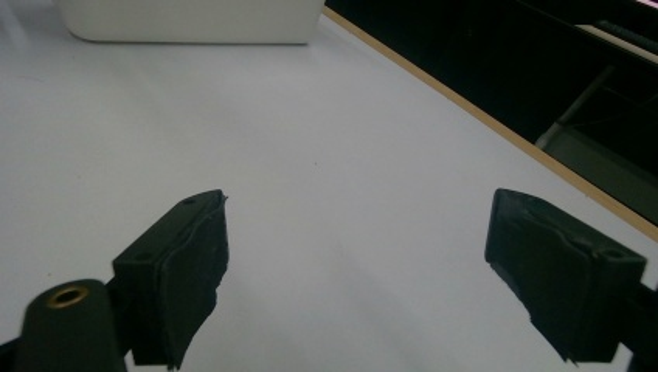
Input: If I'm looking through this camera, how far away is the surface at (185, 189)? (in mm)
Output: Roughly 209mm.
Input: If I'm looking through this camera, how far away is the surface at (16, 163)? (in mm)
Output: Roughly 186mm.
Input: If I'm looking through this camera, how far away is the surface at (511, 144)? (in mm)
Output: Roughly 409mm.
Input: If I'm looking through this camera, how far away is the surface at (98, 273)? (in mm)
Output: Roughly 157mm.
